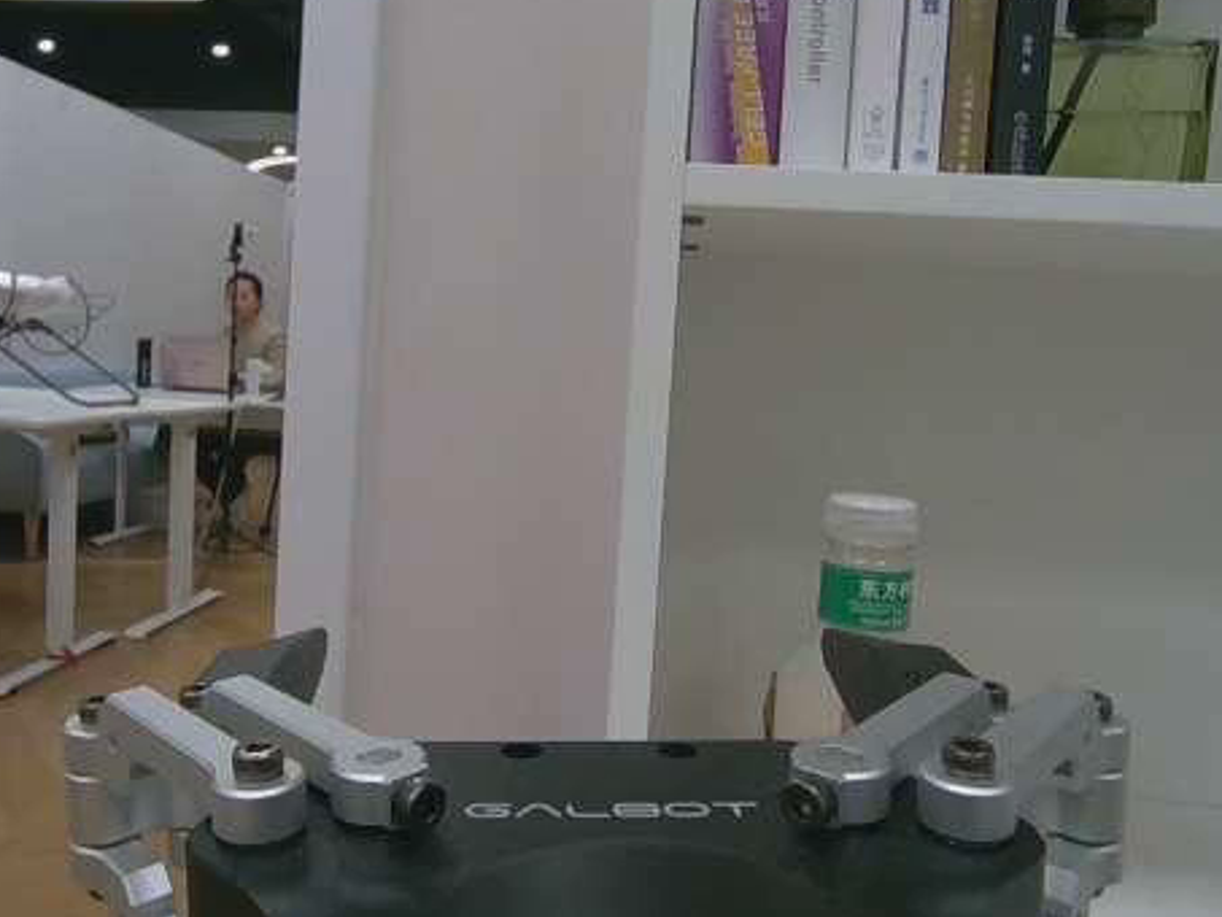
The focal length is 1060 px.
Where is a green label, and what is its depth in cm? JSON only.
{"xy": [856, 600], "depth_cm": 46.7}
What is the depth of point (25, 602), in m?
3.68
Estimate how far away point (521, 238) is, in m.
0.72
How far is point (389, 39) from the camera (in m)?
0.72
